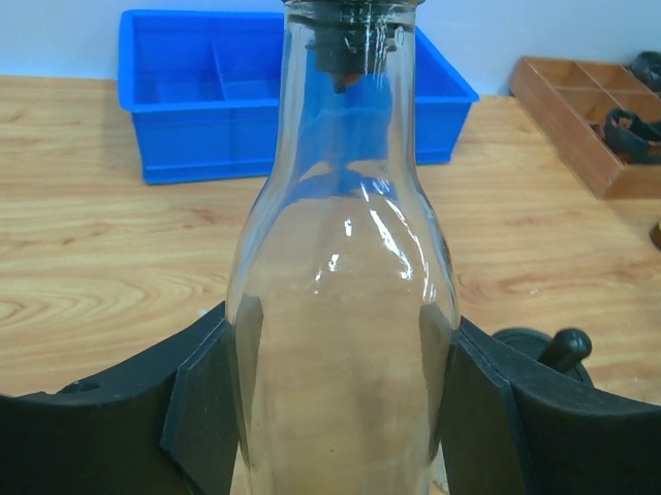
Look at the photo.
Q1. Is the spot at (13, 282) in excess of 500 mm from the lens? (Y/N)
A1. N

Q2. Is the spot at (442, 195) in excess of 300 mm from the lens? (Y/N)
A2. Y

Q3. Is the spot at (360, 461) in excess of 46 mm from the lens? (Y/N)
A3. Y

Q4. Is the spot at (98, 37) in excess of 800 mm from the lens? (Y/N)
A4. N

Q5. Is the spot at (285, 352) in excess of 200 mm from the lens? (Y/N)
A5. N

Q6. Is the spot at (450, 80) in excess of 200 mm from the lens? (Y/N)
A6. Y

